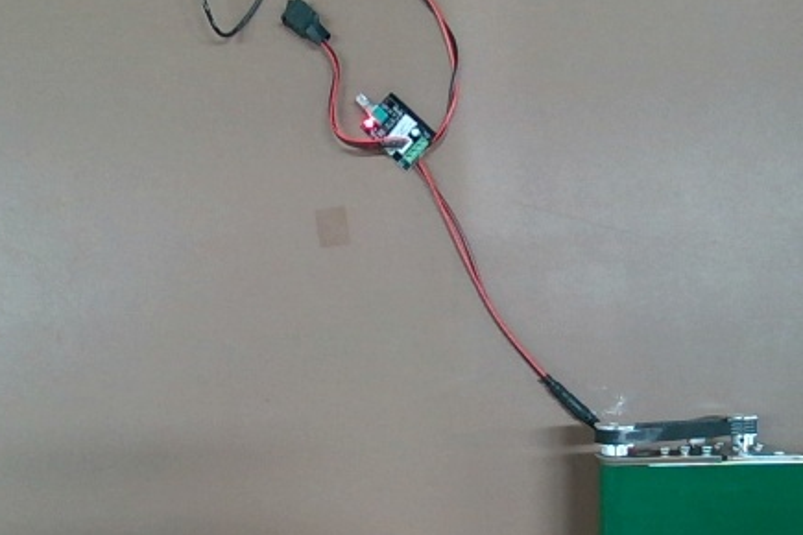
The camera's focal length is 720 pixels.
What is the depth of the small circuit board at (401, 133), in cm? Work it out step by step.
Actual size ≈ 6.3 cm
Edge pixels: (365, 96), (422, 154)
Apparent size = sqrt((422 - 365)^2 + (154 - 96)^2) = 81 px
Distance = focal length * actual size / apparent size = 720 * 6.3 / 81 = 56.0 cm
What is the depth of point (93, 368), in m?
0.568
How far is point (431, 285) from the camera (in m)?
0.553
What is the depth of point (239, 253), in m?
0.557
